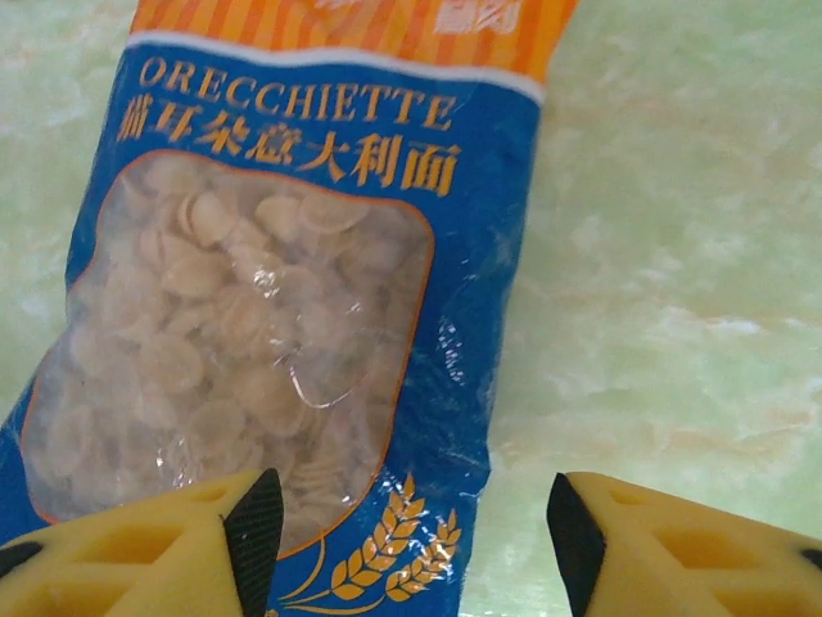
The fingertips would draw level with the blue-orange bag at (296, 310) after a forward move of 6.9 cm.
Relative to the jaws, the side-to-side position of the blue-orange bag is 3.9 cm left.
